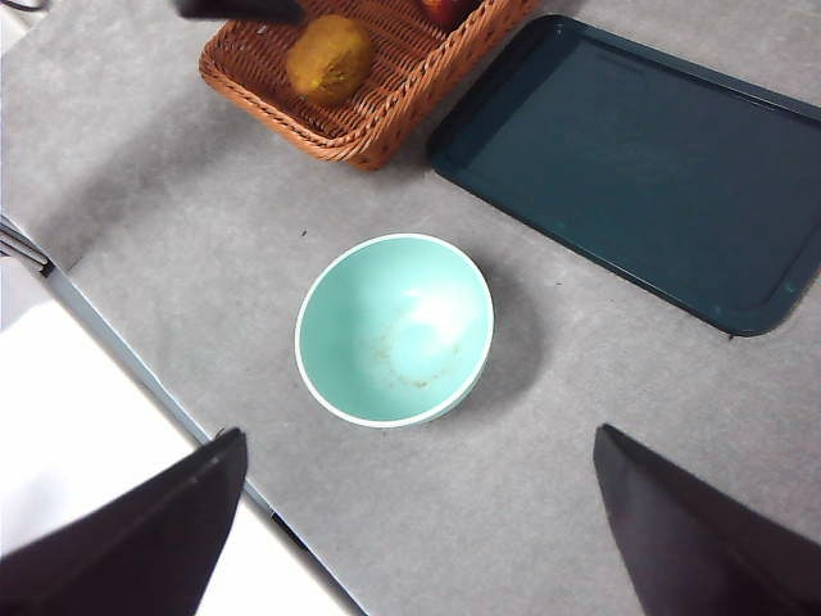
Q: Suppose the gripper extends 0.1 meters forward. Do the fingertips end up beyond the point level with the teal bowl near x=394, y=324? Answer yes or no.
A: No
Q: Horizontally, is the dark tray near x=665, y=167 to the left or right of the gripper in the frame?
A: Right
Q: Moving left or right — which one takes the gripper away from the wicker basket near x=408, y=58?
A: Right
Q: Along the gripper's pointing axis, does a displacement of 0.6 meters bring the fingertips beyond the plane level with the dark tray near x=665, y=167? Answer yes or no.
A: Yes
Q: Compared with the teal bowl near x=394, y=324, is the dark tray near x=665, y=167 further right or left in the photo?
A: Right
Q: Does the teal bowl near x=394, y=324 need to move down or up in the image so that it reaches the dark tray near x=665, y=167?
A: Up
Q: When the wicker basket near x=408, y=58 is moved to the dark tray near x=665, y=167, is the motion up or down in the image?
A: Down
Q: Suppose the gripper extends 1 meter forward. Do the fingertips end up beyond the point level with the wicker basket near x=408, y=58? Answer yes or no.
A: Yes
